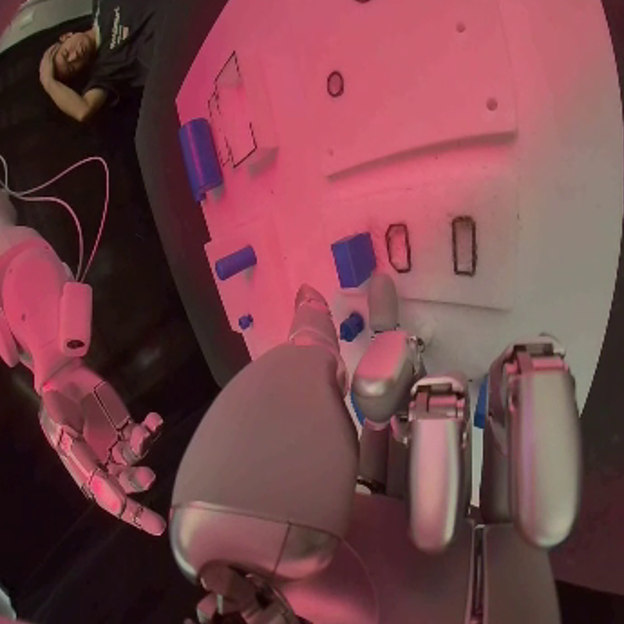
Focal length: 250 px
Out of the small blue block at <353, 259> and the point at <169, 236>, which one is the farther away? The point at <169, 236>.
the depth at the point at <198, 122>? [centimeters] 21.3 centimeters.
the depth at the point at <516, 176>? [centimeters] 7.8 centimeters.
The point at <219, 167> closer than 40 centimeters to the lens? Yes.
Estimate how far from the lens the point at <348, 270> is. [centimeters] 13.0 centimeters.
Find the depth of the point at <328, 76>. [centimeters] 12.2 centimeters.
